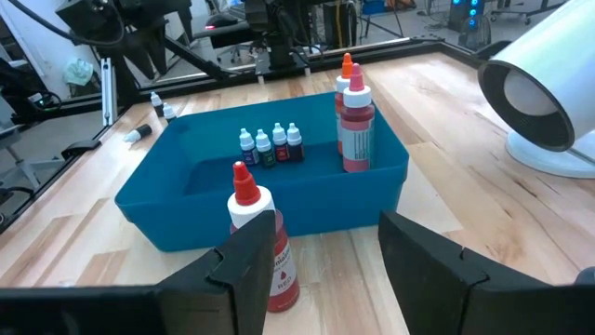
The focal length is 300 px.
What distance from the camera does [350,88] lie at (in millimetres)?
299

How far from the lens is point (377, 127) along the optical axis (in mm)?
321

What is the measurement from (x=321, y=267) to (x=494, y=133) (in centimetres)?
29.2

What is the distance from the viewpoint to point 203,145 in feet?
1.35

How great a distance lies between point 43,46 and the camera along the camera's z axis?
277.6 cm

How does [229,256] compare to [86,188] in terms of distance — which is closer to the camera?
[229,256]

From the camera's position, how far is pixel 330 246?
0.886 ft

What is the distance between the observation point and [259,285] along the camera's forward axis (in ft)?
0.27

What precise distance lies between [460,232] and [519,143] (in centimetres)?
15.7

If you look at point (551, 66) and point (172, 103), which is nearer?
point (551, 66)

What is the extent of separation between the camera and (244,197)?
17.1cm

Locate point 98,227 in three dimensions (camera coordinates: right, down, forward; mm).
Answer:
(-227, 67, 343)

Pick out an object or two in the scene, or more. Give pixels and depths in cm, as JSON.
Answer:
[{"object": "red bottle", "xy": [285, 271], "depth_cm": 20.8}]

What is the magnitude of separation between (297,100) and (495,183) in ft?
0.78

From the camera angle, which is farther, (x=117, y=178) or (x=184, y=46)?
(x=184, y=46)

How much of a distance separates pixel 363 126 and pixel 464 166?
0.13 m

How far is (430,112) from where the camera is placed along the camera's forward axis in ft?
1.48

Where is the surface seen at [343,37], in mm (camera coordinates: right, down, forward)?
(252, -702, 1615)
